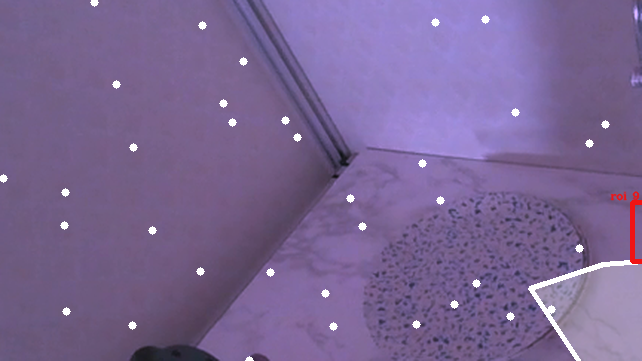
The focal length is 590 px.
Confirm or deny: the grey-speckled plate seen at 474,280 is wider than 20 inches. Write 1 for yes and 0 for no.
0
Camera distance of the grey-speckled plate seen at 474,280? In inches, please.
25.9
